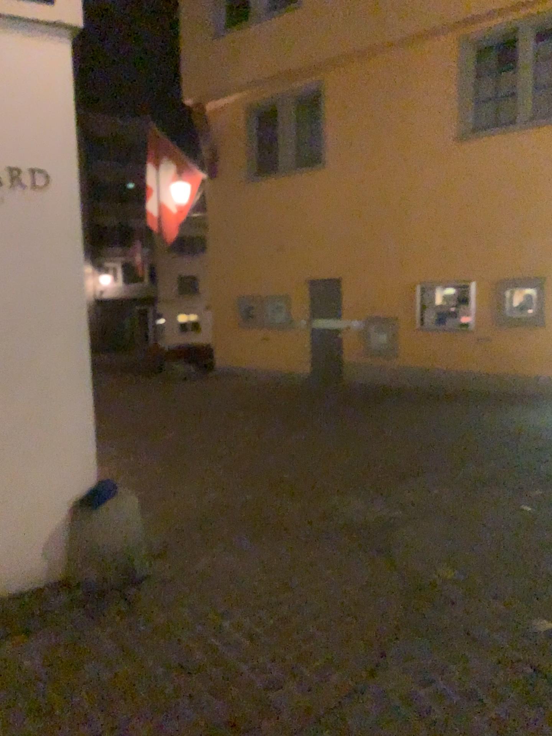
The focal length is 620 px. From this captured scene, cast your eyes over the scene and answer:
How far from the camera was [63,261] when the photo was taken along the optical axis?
3.41m

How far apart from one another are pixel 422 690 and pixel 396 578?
1026 mm

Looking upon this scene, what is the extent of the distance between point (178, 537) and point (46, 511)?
35.2 inches

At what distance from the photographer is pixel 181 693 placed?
99.2 inches

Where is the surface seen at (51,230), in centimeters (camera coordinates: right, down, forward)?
(-121, -71, 336)

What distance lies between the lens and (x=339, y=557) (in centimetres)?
378

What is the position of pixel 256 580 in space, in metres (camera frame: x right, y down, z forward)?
(-0.11, 1.24, 3.47)

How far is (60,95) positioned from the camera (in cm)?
330

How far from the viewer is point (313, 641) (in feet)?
9.50

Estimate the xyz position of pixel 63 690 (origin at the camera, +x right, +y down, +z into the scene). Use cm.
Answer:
(-87, 136, 255)

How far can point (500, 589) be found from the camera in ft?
11.0

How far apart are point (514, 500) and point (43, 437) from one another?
333cm

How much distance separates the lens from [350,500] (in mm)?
4688

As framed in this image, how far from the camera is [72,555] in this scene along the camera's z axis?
3529 mm

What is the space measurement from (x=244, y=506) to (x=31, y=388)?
6.12 ft

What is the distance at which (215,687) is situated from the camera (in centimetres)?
256

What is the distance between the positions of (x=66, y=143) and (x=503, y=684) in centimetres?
334
